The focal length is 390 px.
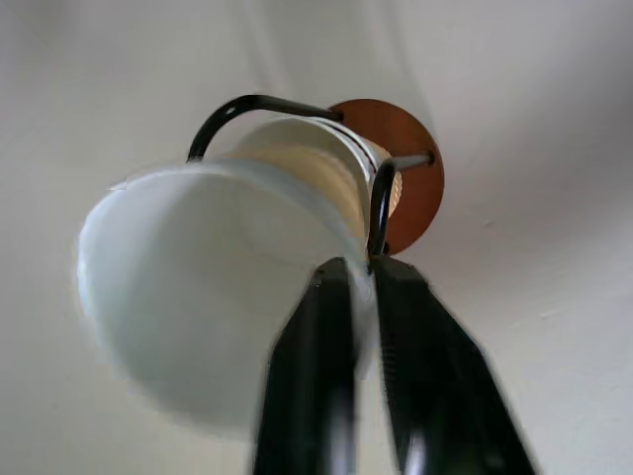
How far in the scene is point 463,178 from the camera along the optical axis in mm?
241

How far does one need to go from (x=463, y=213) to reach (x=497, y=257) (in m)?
0.035

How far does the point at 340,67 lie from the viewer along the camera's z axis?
25.1 centimetres

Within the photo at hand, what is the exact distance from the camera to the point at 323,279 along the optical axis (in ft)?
0.266

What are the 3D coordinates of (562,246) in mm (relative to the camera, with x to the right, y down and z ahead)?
(145, 4, 229)

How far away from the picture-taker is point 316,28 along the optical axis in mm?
250

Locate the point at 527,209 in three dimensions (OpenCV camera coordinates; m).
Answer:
(0.126, -0.019, 0.232)

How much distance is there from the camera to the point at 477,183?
23.9cm

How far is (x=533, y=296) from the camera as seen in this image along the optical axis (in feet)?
0.793

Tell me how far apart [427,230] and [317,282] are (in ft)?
0.627

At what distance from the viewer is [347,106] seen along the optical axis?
0.815 feet

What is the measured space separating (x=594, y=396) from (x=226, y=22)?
349 mm

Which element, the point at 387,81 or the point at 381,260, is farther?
the point at 387,81

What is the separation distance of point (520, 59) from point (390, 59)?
0.241 ft

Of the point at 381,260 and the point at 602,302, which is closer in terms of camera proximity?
the point at 381,260

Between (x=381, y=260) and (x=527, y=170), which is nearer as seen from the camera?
(x=381, y=260)

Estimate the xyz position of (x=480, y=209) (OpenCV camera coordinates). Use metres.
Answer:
(0.101, -0.019, 0.242)

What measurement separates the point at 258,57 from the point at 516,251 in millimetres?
214

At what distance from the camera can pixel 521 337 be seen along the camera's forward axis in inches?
9.84

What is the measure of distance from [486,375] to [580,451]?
0.264 metres

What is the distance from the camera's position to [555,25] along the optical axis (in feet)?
0.674
